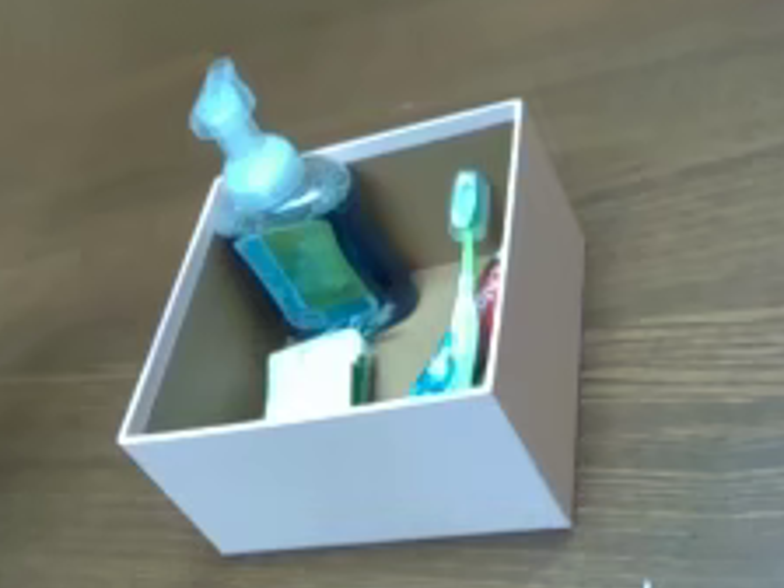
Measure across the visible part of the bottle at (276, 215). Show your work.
True span ≈ 7.4 cm
Endpoints: (234, 248), (342, 165)
Span in pixels = √((342 − 234)² + (248 − 165)²) = 136 px
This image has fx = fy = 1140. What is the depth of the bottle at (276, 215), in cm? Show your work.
Depth = focal length × true span / span in pixels = 1140 × 7.4 / 136 = 62.0 cm
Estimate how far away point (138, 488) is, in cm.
65.8
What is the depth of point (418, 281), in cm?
66.6
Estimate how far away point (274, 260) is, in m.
0.621
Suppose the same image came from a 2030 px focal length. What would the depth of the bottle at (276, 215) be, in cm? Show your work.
Depth = focal length × true span / span in pixels = 2030 × 7.4 / 136 = 110.5 cm
